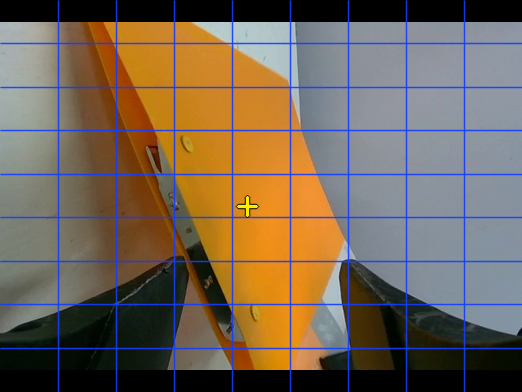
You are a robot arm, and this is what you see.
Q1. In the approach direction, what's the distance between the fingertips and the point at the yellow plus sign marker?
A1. That'd be 1.5 inches.

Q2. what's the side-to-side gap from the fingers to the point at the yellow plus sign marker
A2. My estimate is 0.4 inches left.

